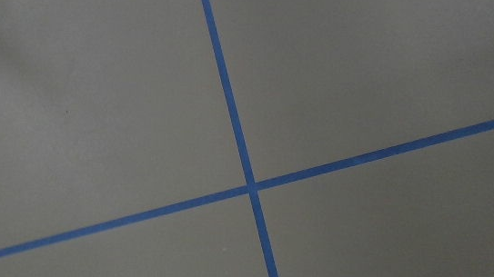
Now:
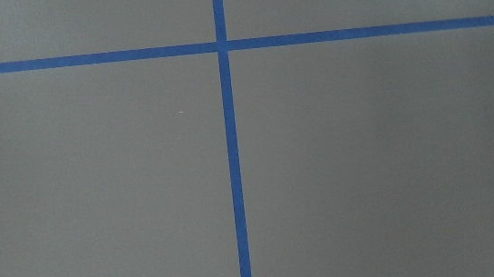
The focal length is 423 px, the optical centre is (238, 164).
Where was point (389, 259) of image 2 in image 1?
out of view
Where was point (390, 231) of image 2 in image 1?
out of view
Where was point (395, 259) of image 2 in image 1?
out of view
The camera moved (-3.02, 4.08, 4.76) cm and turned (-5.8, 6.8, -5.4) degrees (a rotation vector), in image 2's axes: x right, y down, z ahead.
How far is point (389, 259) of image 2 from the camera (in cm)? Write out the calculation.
Match in image 1: out of view, so can't triangulate
Depth by eye ≈ 39.2 cm
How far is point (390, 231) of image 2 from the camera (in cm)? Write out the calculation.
Match in image 1: out of view, so can't triangulate
Depth by eye ≈ 39.4 cm
